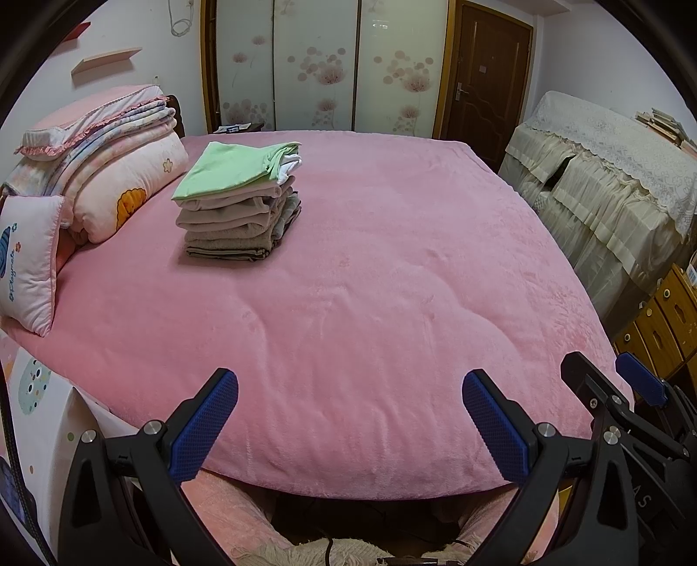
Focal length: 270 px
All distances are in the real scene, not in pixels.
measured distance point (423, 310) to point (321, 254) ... 9.0 inches
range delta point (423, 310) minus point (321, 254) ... -4.0 inches
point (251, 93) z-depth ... 69.4 inches
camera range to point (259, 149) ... 18.2 inches
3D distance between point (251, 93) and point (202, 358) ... 95.8 inches
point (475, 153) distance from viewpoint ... 98.4 inches
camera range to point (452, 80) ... 75.5 inches
